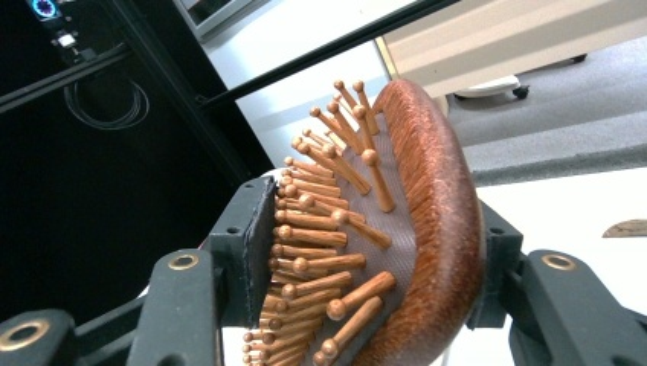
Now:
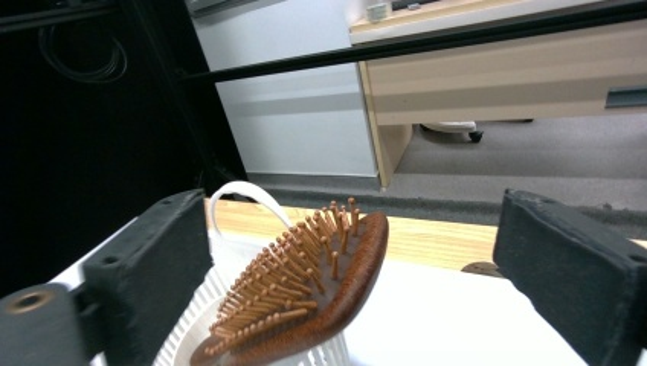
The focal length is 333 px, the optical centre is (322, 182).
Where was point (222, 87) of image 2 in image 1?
[243, 103]
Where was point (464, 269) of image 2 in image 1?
[605, 235]
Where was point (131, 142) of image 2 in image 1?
[169, 178]
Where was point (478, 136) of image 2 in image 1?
[523, 91]
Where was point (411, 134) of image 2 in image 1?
[447, 108]
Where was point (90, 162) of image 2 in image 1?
[135, 206]
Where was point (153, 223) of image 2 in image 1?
on the gripper
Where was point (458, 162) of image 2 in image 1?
[508, 124]
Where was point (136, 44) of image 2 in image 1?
[154, 82]
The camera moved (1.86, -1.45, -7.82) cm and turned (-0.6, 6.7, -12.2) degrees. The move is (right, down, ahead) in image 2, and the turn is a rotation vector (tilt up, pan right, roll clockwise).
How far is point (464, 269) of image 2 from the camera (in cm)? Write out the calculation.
In image 1: (605, 235)
Lens distortion: small
Without the rotation = (605, 235) rotated by (0.6, -6.7, 12.2) degrees = (528, 277)
Shift in x = 528 - 464 = 64 px
Pixels from centre = 528 - 322 = 206 px
Depth = (focal length · move right - pixels from centre · move ahead) / shift = (333 · 1.86 - 206 · (-7.82)) / 64 = (619.38 - (-1610.92)) / 64 = 2230.3 / 64 = 34.8 cm
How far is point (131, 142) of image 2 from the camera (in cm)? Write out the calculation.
In image 1: (169, 178)
Lens distortion: small
Without the rotation = (169, 178) rotated by (0.6, -6.7, 12.2) degrees = (124, 136)
Shift in x = 124 - 131 = -7 px, too small to triangulate
Estimated depth ≈ 137.9 cm
